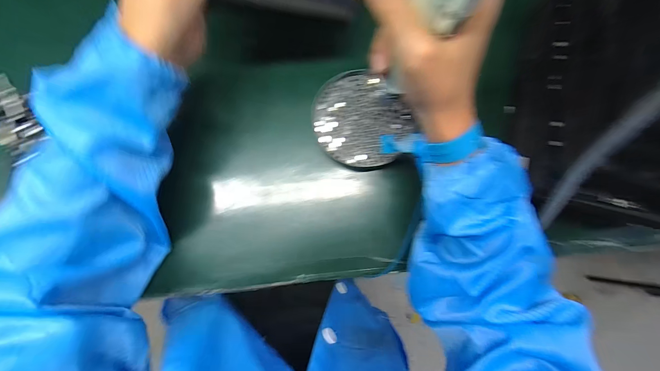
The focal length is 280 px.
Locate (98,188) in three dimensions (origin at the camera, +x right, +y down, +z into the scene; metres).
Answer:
(-0.177, 0.003, 0.213)

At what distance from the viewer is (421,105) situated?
214 mm

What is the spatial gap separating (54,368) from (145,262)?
119 mm

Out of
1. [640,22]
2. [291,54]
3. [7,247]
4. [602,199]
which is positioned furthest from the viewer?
[291,54]

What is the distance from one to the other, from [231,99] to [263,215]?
0.145 meters

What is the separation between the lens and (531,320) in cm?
24.3

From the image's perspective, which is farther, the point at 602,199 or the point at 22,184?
the point at 602,199

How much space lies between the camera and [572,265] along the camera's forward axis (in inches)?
43.28

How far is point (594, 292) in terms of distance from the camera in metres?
1.080

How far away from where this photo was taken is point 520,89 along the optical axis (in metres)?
0.336

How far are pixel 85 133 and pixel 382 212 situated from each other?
0.289 m

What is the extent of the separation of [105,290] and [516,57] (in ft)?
1.699

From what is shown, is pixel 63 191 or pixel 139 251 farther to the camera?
pixel 139 251

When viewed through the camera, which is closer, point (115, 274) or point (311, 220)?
point (115, 274)

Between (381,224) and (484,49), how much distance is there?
0.211 metres

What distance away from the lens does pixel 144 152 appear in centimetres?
22.2

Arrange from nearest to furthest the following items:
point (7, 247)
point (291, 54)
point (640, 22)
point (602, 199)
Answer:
point (7, 247) < point (640, 22) < point (602, 199) < point (291, 54)

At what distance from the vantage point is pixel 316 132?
327mm

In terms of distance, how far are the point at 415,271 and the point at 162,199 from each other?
0.280m

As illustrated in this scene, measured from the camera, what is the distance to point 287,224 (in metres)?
0.331

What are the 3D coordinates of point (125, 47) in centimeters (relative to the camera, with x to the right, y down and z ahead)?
(-13.9, -9.4, 18.9)

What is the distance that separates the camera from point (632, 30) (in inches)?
8.94

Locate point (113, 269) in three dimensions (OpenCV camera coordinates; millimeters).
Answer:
(-197, 76, 253)
